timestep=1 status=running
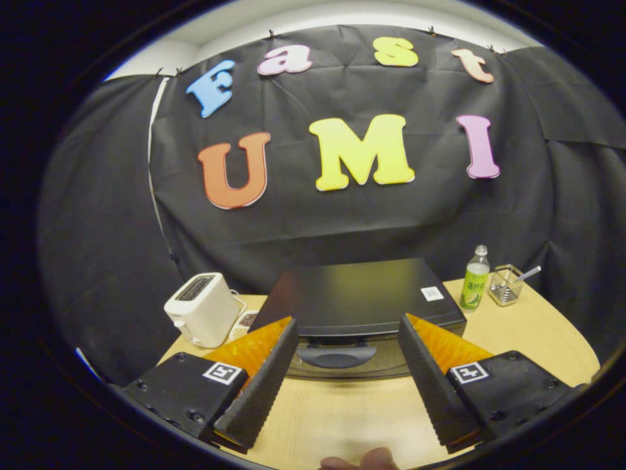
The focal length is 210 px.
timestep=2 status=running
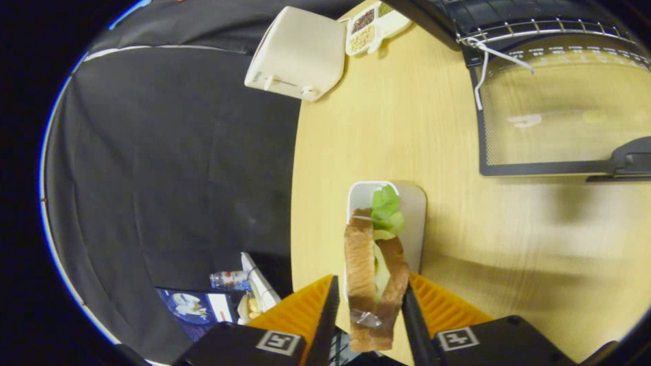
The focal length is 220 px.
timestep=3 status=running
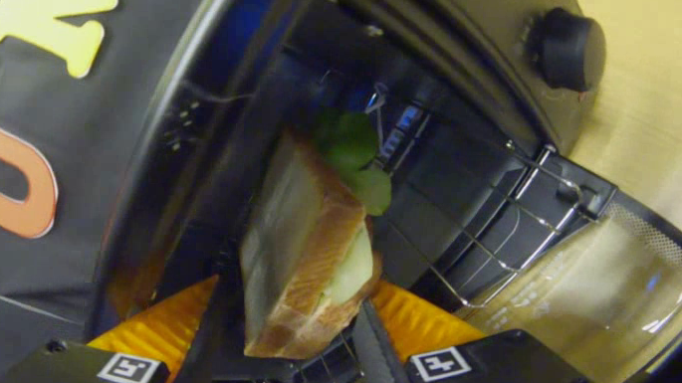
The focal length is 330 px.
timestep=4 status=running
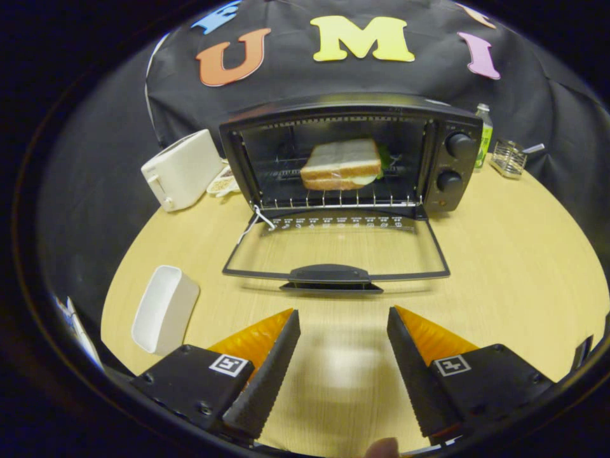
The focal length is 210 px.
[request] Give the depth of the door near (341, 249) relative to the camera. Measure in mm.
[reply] 263mm
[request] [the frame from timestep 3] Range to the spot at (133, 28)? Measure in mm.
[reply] 394mm
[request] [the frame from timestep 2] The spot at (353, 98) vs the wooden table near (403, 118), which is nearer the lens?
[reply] the wooden table near (403, 118)
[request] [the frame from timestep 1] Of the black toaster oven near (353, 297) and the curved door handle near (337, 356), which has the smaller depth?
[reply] the curved door handle
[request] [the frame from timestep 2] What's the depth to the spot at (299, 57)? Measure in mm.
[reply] 287mm
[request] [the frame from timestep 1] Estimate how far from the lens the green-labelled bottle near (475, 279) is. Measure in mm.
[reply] 356mm
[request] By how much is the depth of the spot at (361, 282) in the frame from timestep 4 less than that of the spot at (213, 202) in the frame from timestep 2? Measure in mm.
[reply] 699mm
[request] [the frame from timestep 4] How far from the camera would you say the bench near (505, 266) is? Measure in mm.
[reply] 177mm
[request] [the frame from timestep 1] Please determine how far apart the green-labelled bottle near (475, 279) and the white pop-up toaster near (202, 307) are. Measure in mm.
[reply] 627mm
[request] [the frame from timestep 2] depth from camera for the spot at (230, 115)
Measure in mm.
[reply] 857mm
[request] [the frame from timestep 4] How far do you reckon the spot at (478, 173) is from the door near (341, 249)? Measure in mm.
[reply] 388mm
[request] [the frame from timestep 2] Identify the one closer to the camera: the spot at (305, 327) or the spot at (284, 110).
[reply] the spot at (305, 327)
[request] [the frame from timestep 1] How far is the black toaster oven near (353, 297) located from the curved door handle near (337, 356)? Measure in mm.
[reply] 120mm
